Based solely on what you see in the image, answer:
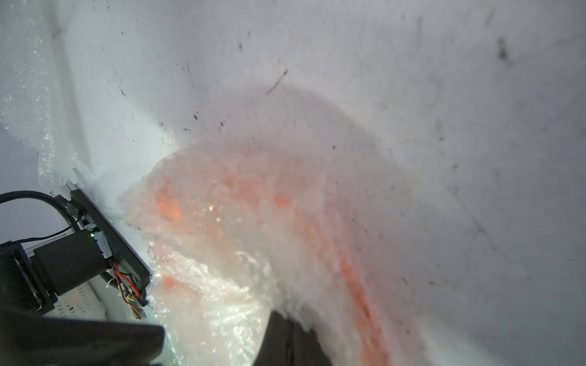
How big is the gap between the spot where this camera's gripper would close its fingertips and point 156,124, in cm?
13.3

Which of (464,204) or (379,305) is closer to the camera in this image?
(464,204)

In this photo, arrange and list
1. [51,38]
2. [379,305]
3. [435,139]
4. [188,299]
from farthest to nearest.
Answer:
[51,38], [188,299], [379,305], [435,139]

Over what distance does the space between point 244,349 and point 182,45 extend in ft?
0.485

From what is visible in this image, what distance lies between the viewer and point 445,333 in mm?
76

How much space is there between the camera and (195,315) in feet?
0.381

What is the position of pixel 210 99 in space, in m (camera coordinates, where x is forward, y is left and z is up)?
(0.105, 0.041, 0.039)

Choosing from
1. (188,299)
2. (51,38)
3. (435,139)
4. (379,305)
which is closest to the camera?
(435,139)

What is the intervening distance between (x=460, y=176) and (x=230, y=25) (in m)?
0.099

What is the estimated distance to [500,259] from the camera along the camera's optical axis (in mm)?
61

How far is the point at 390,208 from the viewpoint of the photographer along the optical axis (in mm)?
73

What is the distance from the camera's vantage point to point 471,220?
0.062m

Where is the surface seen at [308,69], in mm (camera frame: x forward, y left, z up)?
(74, -7, 38)

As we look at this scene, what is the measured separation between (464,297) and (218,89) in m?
0.126

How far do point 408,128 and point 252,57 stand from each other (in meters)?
0.065

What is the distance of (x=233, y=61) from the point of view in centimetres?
9.1

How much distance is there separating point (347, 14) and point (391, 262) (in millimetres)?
81

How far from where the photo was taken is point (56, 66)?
214mm

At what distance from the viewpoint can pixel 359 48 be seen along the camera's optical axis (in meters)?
0.064

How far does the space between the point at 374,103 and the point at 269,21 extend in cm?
4.9

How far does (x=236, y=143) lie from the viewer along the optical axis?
102mm

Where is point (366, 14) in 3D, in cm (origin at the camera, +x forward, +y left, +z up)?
(6.1, -2.3, 4.6)

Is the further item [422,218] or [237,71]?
[237,71]

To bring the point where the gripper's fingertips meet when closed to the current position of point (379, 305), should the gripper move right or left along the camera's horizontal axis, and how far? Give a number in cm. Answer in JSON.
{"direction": "right", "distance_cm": 3.8}

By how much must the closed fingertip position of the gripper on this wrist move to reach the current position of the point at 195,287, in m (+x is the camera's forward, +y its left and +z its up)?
(0.020, 0.053, -0.005)

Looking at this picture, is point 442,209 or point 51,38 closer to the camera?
point 442,209

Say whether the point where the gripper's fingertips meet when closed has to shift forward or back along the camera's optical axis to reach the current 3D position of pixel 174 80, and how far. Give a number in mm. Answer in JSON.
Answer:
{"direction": "forward", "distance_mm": 21}
